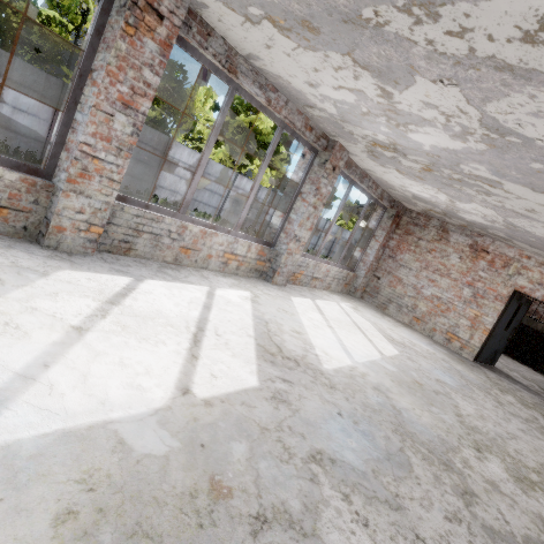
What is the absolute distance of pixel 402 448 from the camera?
11.2 ft

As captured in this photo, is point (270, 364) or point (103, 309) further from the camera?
point (270, 364)

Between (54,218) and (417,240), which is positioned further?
(417,240)

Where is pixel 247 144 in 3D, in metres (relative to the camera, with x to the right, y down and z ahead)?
(-1.78, -9.21, 26.63)

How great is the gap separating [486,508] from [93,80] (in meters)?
5.51

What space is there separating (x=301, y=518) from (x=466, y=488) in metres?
1.98

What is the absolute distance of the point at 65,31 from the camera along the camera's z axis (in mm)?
19198

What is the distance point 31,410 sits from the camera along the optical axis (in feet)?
6.44

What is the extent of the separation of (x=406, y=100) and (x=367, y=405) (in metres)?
3.42

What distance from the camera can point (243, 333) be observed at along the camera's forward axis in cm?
439

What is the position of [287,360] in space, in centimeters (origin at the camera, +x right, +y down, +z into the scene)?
(18, 100, 421)

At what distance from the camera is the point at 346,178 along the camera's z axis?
28.6ft

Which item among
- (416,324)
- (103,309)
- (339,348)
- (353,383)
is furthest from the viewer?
(416,324)

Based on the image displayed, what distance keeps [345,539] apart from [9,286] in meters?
3.09

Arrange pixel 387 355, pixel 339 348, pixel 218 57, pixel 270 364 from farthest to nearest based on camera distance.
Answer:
pixel 387 355 → pixel 339 348 → pixel 218 57 → pixel 270 364

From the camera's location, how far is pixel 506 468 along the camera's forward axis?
13.2 feet

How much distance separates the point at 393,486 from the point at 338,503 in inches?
26.5

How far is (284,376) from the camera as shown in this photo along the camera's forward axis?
3758 millimetres

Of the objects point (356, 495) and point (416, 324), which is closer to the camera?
point (356, 495)

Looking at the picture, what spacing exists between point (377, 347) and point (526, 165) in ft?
12.1

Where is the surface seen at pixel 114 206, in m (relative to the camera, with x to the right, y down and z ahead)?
(-2.03, -0.84, 4.76)

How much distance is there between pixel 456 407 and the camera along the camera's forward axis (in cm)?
536

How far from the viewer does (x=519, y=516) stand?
3.16 metres
